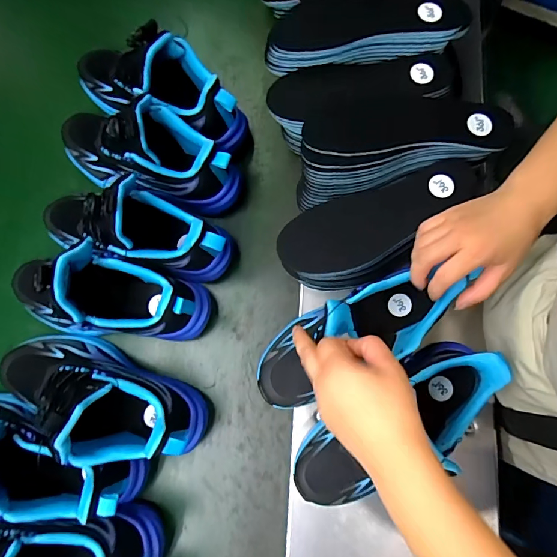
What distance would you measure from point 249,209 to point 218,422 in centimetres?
28.4

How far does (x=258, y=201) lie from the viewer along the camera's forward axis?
54.4cm

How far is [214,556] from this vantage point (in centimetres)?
47.6

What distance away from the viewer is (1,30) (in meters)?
0.659

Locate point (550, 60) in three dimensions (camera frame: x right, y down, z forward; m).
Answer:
(0.934, -0.744, 1.268)

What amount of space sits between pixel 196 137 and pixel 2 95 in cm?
49.6

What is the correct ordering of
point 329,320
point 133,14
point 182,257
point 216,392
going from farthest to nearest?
point 133,14
point 216,392
point 182,257
point 329,320

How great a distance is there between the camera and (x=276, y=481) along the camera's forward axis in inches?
18.29

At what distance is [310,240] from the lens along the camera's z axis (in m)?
0.443

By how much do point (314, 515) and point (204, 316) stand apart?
0.839 ft

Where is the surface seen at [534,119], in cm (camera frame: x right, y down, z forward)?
(93.2, -57.8, 134.6)

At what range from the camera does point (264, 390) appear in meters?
0.418

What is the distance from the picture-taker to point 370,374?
0.862 feet

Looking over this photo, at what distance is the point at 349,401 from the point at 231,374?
259mm

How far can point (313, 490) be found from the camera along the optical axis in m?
0.389

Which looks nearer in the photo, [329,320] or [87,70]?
[329,320]

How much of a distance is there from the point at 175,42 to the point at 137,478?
0.503 m

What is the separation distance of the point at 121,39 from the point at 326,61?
0.375 m

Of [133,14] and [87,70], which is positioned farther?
[133,14]

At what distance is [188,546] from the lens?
0.470 metres

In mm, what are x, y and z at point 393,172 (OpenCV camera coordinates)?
(132, -120, 431)

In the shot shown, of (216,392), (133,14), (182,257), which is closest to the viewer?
(182,257)
